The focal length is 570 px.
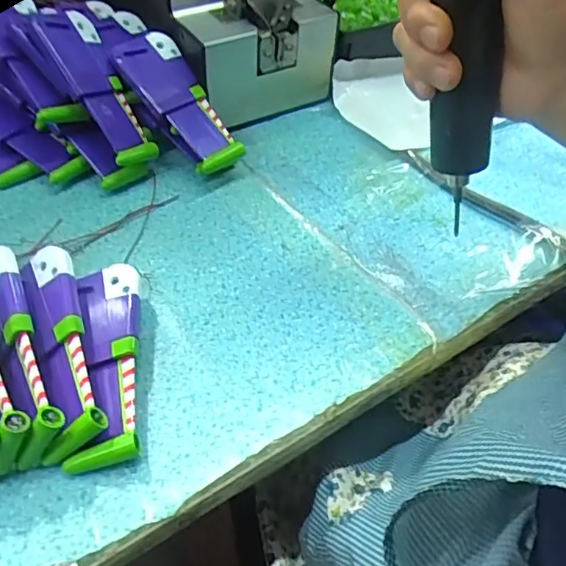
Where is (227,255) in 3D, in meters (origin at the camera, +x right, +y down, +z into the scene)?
(-0.038, -0.019, 0.387)

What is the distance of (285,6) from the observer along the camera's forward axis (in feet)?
1.484

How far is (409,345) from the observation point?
1.122 feet

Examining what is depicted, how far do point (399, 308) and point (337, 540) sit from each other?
0.142m

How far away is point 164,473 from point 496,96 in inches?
10.27

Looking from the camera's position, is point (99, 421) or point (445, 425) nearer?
point (99, 421)

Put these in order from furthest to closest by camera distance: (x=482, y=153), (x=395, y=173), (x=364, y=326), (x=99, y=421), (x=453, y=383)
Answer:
(x=395, y=173) > (x=453, y=383) > (x=364, y=326) > (x=482, y=153) > (x=99, y=421)

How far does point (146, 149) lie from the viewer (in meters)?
0.429

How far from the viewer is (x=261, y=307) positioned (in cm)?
35.8

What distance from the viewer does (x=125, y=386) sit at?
0.299 m

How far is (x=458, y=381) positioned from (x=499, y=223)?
0.390ft

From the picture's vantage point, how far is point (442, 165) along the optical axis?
0.320 metres

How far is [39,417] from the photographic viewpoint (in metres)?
0.263

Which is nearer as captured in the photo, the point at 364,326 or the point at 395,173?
the point at 364,326

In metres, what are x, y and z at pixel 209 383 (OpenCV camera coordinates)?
(-0.041, 0.056, 0.318)

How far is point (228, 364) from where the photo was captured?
12.91 inches

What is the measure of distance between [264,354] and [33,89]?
0.268m

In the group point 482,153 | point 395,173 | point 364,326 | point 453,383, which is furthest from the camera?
point 395,173

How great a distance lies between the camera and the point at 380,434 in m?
0.388

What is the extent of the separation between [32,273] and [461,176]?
0.840 feet

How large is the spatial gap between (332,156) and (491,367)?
0.682 feet

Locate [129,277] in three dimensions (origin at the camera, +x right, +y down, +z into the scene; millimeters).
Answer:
(-93, -3, 342)
